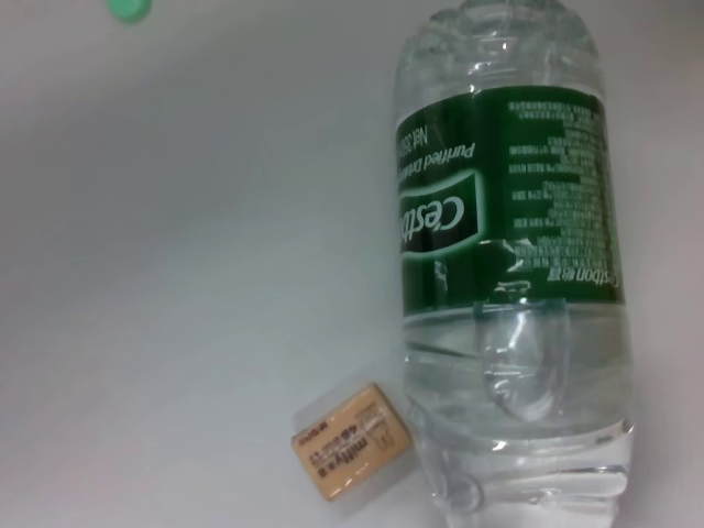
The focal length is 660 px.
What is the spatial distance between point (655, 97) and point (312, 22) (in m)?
0.121

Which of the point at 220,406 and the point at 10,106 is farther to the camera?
the point at 10,106

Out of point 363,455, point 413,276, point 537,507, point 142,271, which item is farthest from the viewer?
point 142,271

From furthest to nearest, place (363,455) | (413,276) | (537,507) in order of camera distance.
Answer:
(363,455) → (413,276) → (537,507)

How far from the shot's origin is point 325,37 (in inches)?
9.54

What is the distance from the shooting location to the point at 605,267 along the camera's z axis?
17.2 cm

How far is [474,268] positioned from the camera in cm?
16.9

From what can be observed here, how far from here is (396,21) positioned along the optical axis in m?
0.239

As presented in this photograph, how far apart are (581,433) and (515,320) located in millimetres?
31

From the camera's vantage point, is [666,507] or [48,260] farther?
[48,260]

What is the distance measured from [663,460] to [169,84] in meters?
0.210

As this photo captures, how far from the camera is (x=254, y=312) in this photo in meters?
0.229

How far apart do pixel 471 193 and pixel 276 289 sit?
0.280 feet

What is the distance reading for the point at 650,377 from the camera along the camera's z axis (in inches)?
8.19

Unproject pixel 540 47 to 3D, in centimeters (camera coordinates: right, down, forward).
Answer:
(4.7, -5.7, 17.5)

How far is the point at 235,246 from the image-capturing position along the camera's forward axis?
23.4cm

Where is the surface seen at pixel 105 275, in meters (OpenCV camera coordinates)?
(-0.090, 0.003, 0.238)

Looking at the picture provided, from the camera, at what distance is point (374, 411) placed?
212 millimetres

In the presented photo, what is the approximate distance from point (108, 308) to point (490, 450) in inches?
5.66

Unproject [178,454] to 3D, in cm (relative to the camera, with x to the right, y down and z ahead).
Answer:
(-6.0, 6.3, 22.4)

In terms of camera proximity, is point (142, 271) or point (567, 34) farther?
point (142, 271)

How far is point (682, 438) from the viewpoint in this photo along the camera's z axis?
20.4cm

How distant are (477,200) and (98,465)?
6.13 inches
